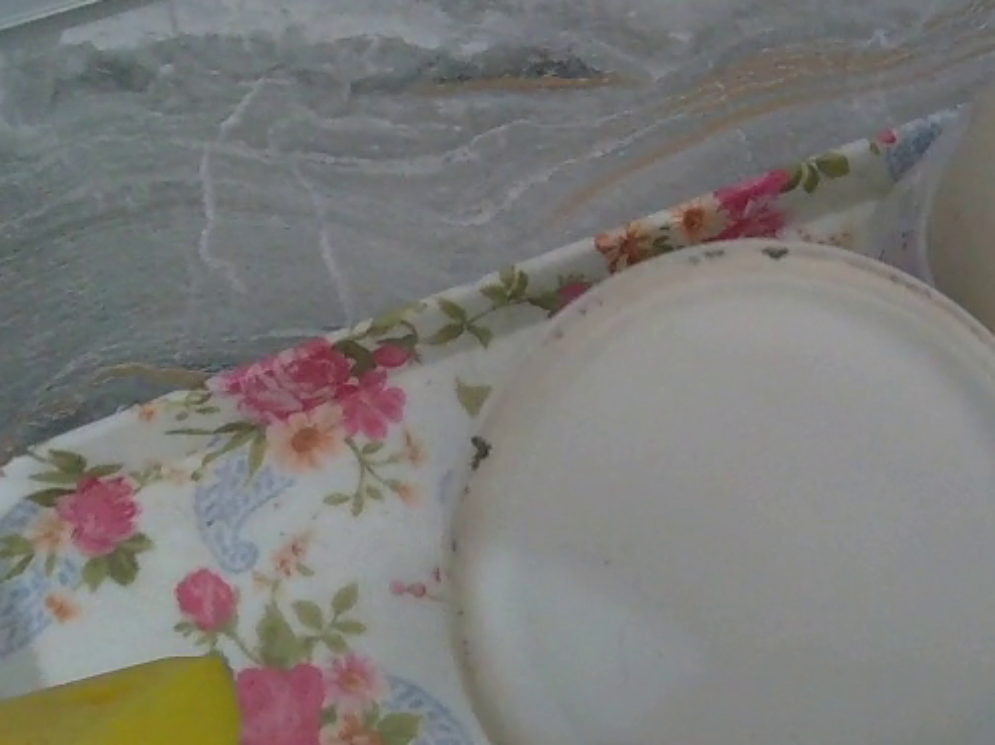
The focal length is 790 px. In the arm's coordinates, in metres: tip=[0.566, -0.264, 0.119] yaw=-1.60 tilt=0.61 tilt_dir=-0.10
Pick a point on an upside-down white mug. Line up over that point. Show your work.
Upside-down white mug: at (770, 558)
Spot straight below the gripper: (629, 705)
Offset right in the picture ~ 0.013 m
Offset up in the picture ~ 0.017 m
Picture right, in the arm's axes = (cos(yaw), sin(yaw)) = (cos(-1.60), sin(-1.60)) = (-0.029, -1.000)
Picture up, in the arm's axes = (-sin(yaw), cos(yaw)) = (1.000, -0.029)
Move = offset right * picture right + offset up * picture up = 0.013 * (-0.029, -1.000) + 0.017 * (1.000, -0.029) = (0.017, -0.013) m
Goal = tip + move = (0.566, -0.264) + (0.017, -0.013) = (0.583, -0.277) m
Distance to move = sqrt(0.017**2 + (-0.013)**2) = 0.021 m
Already lined up (within 0.02 m)? 0.021 >= 0.02, so no
